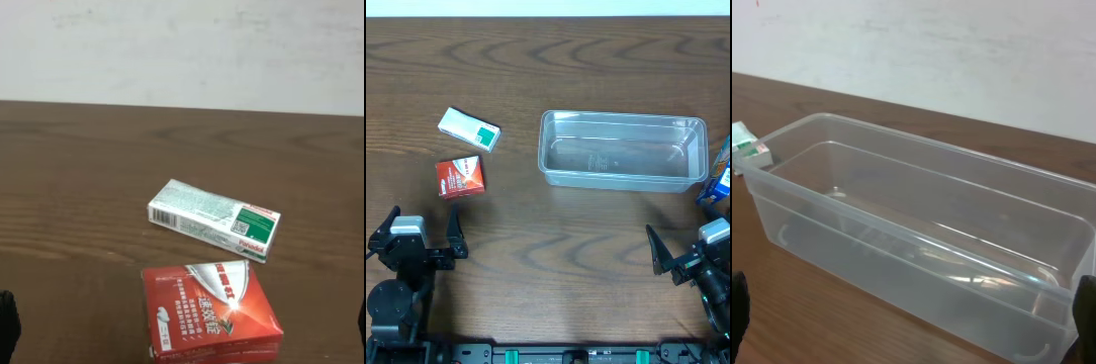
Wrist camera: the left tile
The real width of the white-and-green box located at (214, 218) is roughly 5 cm.
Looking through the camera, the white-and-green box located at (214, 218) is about 33 cm away.
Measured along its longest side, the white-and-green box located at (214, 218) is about 12 cm.
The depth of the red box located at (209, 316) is 24 cm.
